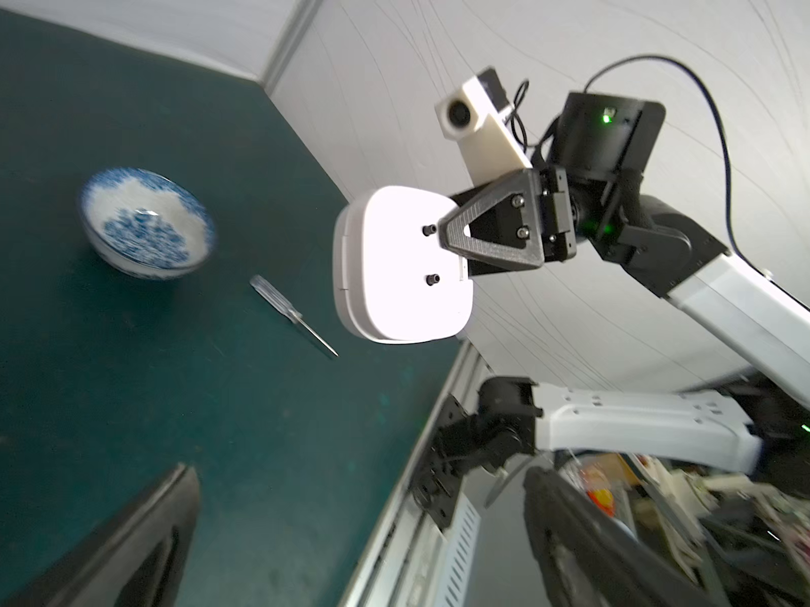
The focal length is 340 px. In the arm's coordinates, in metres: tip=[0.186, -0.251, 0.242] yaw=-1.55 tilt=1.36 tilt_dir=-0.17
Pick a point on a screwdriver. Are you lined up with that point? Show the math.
Screwdriver: pixel (258, 281)
Going straight down, the gripper lands at: (128, 597)
Offset right in the picture ≈ 0.017 m
Offset up in the picture ≈ 0.291 m
Picture right, in the arm's axes = (cos(yaw), sin(yaw)) = (cos(-1.55), sin(-1.55)) = (0.021, -1.000)
Picture up, in the arm's axes = (-sin(yaw), cos(yaw)) = (1.000, 0.021)
Move = offset right × picture right + offset up × picture up = 0.017 × (0.021, -1.000) + 0.291 × (1.000, 0.021) = (0.291, -0.011) m
Goal = tip + move = (0.186, -0.251) + (0.291, -0.011) = (0.477, -0.262) m
Length of the move = √(0.291² + (-0.011)²) = 0.291 m
Lined up (within 0.02 m)? 0.291 ≥ 0.02, so no
